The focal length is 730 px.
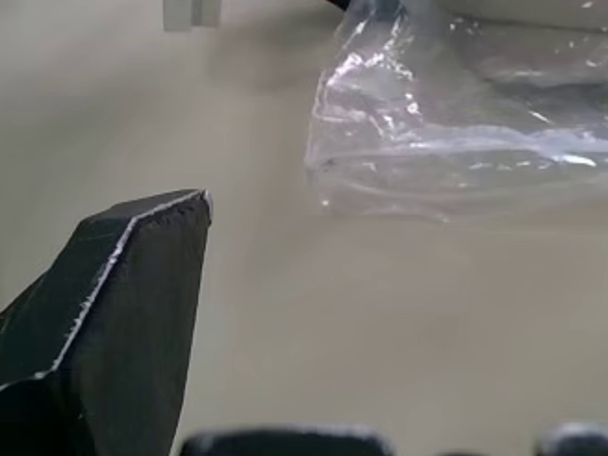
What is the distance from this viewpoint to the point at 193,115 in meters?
0.326

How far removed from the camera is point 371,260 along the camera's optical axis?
268mm

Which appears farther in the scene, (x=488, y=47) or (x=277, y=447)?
(x=488, y=47)

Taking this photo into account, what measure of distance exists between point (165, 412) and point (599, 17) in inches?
11.34

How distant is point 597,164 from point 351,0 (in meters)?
0.149

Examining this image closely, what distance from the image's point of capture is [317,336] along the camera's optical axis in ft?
0.829

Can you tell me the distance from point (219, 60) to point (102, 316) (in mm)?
293

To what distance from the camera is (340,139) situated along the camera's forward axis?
30.4 cm

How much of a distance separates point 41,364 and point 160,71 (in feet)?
0.984

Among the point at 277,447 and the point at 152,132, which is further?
the point at 152,132

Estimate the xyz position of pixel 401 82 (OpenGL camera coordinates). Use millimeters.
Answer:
(43, 65, -318)

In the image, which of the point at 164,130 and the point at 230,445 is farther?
the point at 164,130

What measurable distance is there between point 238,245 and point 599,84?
173 millimetres

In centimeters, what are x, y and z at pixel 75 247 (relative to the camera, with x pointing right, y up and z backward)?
(-2.3, -0.2, -7.6)

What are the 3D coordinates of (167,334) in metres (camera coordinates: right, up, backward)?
(-0.015, -0.012, -0.084)

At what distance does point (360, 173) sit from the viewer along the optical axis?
0.955 feet

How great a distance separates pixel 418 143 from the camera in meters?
0.293

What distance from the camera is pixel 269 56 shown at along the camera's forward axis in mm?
343

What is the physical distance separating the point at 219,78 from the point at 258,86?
0.065 ft

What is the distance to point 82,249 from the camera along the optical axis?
0.075 metres

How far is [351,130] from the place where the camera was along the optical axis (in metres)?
0.305
